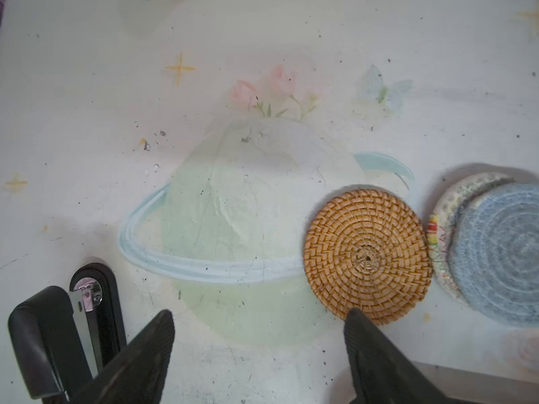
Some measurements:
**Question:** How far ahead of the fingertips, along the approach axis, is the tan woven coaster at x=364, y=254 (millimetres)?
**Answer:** The tan woven coaster at x=364, y=254 is 91 millimetres ahead.

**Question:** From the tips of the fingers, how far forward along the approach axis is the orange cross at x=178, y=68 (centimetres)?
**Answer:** About 19.1 centimetres, forward only.

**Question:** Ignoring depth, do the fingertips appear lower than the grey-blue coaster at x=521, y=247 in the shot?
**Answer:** Yes.

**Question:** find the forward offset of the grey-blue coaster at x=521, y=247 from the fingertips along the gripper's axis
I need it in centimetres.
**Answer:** Close to 7.9 centimetres.

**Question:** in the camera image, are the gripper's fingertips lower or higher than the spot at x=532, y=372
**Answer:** The gripper's fingertips are higher in the camera image.

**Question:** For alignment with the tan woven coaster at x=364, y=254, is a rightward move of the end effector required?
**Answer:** yes

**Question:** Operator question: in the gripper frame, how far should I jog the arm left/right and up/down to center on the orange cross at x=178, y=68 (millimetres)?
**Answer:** The gripper should go 78 millimetres left and 92 millimetres up.

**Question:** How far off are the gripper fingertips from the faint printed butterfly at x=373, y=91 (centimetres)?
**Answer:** Estimated at 20.7 centimetres.

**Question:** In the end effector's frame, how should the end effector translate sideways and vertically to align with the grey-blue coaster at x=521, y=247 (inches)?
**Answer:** It's 8.2 inches right and 1.1 inches down.

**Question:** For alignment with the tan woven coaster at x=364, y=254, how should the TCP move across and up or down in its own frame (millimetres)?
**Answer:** Move 91 millimetres right and 43 millimetres down.

